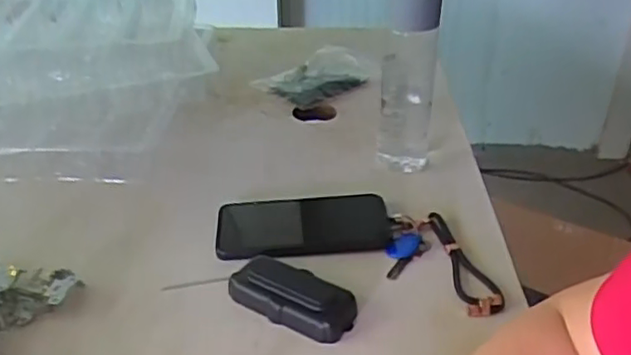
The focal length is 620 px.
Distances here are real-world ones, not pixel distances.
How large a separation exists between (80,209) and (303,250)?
216 millimetres

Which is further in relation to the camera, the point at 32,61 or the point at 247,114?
the point at 247,114

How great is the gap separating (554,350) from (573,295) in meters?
0.059

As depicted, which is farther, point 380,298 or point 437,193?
point 437,193

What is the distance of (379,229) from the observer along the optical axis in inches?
27.22

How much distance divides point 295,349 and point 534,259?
730 mm

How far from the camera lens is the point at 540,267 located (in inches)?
42.92

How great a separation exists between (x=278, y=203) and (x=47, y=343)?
0.260 meters

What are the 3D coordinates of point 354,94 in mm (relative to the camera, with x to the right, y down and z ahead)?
(57, -123, 924)

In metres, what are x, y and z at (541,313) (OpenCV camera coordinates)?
(0.150, 0.090, 0.413)

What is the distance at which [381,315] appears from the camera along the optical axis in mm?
516

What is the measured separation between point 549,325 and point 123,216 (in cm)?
39.6

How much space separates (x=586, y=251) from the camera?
3.714 ft

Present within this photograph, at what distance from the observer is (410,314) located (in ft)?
1.711

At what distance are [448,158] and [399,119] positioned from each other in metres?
0.075

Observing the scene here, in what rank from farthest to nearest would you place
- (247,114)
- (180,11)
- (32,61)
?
(247,114)
(180,11)
(32,61)

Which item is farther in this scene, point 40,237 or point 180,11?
point 180,11

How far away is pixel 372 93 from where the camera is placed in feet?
3.013

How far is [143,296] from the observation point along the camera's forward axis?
537 millimetres

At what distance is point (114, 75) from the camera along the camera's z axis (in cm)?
60.2

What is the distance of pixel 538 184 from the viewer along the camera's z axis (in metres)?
2.288

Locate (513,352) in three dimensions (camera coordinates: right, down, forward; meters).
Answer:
(0.121, 0.108, 0.381)

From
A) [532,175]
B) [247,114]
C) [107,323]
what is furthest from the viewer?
[532,175]
